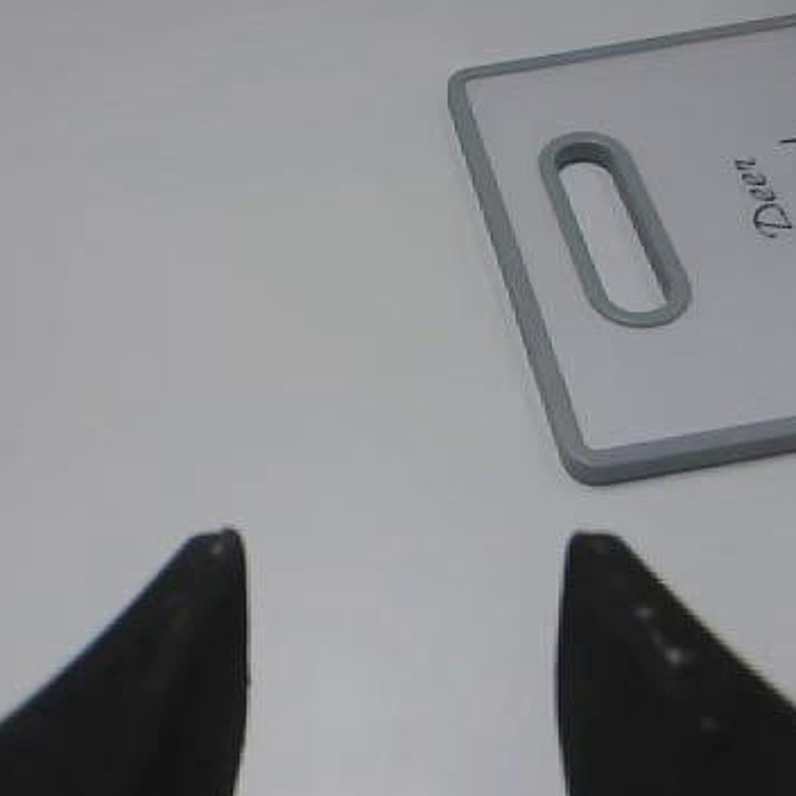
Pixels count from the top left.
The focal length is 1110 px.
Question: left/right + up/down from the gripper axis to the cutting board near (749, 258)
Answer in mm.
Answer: right 141, then down 58

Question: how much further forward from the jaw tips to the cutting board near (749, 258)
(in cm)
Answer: 31.8

